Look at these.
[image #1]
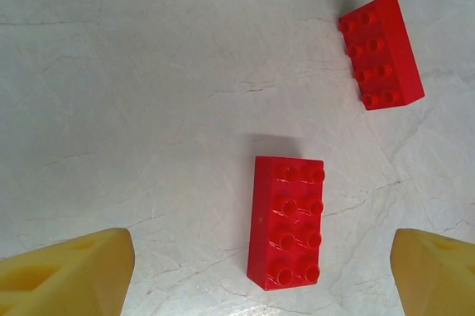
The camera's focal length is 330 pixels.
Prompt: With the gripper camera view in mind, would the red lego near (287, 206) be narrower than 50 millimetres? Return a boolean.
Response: true

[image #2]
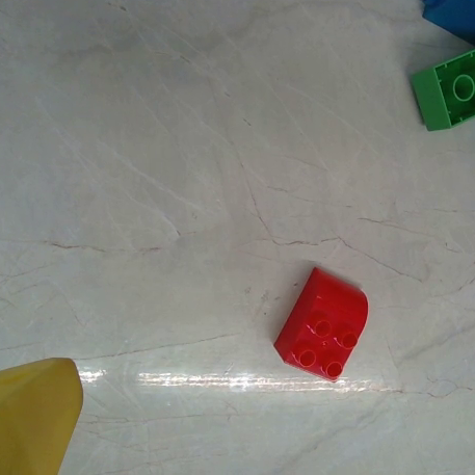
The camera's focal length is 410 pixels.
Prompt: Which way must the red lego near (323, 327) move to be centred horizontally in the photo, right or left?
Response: left

